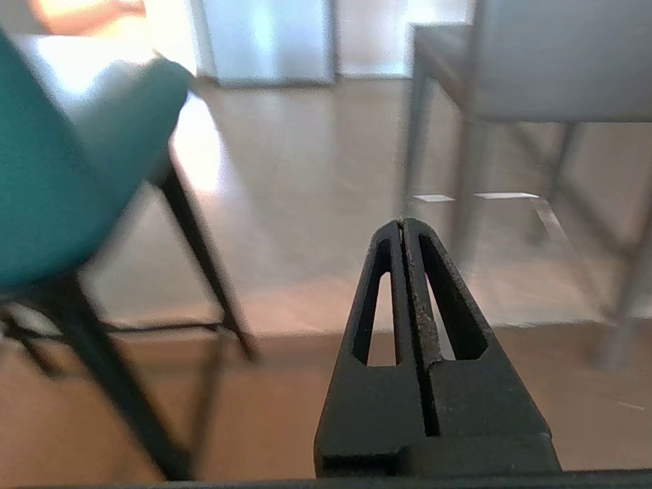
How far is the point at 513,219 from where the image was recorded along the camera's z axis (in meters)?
1.293

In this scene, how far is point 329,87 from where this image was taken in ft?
7.610

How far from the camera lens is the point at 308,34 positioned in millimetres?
2204

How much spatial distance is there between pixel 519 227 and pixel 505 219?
2.21 inches

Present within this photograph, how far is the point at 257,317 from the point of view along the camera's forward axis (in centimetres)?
103.8

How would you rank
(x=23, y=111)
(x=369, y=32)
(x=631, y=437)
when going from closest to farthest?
(x=23, y=111) → (x=631, y=437) → (x=369, y=32)

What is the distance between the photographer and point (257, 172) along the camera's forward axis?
5.264 ft

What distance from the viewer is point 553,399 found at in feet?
2.664

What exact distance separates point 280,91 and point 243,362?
171.5cm

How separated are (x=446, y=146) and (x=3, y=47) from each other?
5.500ft

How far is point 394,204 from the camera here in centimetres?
140.6

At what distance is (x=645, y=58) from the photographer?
0.502 meters

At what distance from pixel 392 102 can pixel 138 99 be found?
1.845 meters

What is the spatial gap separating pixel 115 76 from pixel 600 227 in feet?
4.264

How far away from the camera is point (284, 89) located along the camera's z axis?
7.587ft

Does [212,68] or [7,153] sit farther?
[212,68]

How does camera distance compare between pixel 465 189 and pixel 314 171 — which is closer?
pixel 465 189

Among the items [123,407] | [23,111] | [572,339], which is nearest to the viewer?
[23,111]

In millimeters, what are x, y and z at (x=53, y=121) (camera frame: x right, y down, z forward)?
(-171, -77, 289)

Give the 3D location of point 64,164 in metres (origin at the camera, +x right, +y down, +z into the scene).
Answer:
(-0.173, -0.053, 0.304)

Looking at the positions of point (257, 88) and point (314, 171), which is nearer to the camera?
point (314, 171)

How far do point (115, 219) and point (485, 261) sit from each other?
990 mm

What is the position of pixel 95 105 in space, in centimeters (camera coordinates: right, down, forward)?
(-20.0, -12.2, 39.8)
